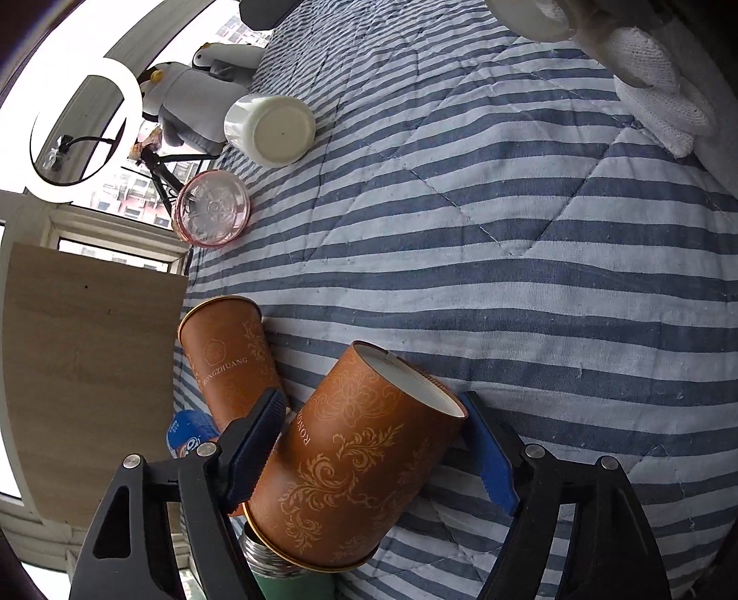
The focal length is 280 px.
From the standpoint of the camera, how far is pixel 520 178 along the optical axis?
0.371 ft

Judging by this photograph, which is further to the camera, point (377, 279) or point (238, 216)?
point (238, 216)

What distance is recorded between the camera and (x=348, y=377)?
0.320ft

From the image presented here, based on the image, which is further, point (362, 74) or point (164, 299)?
point (164, 299)

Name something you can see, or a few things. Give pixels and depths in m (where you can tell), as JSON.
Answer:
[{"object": "patterned cup", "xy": [355, 462], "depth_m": 0.086}, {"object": "green flask", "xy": [286, 577]}, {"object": "striped bed", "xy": [508, 259], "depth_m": 0.114}]

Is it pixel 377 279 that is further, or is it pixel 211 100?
pixel 211 100

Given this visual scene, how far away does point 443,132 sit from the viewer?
0.14m

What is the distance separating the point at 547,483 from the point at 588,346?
0.06 meters

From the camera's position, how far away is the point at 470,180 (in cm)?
13.1

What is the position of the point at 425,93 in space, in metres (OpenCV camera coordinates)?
(0.041, -0.159, 0.156)

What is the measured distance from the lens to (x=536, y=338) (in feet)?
0.34

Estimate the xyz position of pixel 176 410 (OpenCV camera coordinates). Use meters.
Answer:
(-0.335, 0.167, 0.389)

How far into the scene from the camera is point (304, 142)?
23.2 cm

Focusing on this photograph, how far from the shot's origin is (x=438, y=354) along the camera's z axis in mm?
130

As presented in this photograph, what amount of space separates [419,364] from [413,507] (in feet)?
0.26

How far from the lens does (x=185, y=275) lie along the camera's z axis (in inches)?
18.29

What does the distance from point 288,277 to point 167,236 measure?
0.47m
